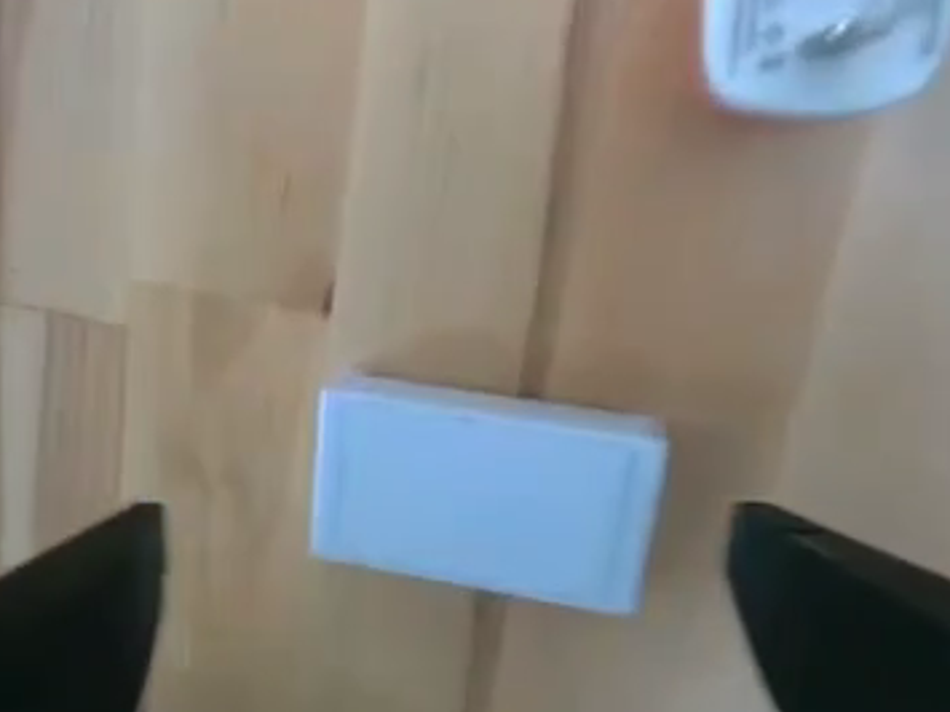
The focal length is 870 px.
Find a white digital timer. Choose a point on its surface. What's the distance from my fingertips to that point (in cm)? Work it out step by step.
Where the fingertips would meet: at (454, 537), depth ≈ 11.0 cm
White digital timer: at (493, 499), depth ≈ 16.3 cm
Forward = object depth - fingertip depth = 16.3 - 11.0 = 5.3 cm
Right of the fingertips ≈ 1.2 cm
Down from the fingertips ≈ 0.2 cm
Distance = sqrt(forward^2 + right^2 + down^2) = sqrt(5.3^2 + 1.2^2 + 0.2^2) = 5.4 cm
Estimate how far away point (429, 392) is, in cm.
16.7
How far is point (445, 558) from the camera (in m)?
0.169
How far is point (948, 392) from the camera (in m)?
0.148
